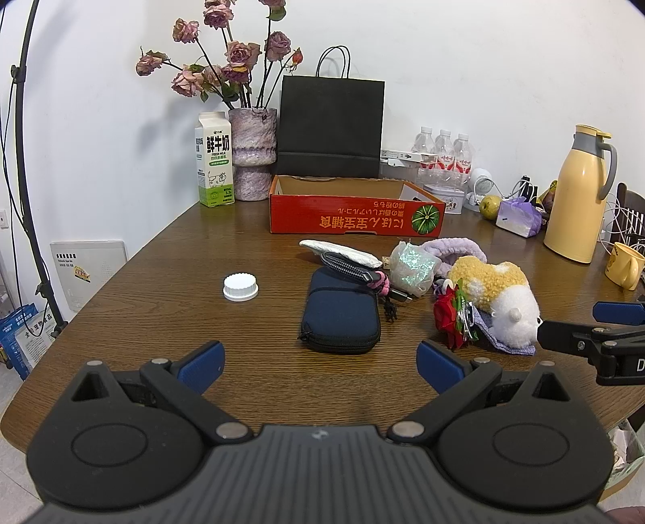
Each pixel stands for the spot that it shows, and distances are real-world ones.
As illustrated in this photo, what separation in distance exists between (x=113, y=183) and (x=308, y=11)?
2.638 feet

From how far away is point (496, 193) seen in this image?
815 millimetres

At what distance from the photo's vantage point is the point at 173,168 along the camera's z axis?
79.3 cm

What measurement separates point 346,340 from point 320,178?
536 millimetres

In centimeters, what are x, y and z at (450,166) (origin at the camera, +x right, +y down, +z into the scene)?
(37.4, -29.6, 77.7)

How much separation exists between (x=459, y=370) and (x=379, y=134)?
68.6 centimetres

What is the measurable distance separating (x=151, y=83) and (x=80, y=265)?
2.387ft

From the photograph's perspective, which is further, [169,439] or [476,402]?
[476,402]

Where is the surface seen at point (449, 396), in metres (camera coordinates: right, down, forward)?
(0.036, 0.036, 0.074)

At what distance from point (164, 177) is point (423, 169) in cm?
76.7

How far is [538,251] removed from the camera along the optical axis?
539 millimetres

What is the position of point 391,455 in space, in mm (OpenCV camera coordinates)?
(14, 38, 51)

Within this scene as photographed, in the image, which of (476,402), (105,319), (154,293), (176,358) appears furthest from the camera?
(154,293)

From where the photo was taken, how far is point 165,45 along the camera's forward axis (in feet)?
2.028

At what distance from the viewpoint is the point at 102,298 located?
12.20 inches

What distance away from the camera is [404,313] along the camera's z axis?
1.049ft

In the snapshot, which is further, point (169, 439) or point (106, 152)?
point (106, 152)

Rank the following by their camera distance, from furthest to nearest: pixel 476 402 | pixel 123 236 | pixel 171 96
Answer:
pixel 123 236 → pixel 171 96 → pixel 476 402

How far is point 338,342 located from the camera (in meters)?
0.248

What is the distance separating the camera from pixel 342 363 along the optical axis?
0.250 m

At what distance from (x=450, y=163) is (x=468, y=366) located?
821 millimetres

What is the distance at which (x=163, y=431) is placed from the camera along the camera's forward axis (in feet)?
0.176

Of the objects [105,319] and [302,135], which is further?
[302,135]
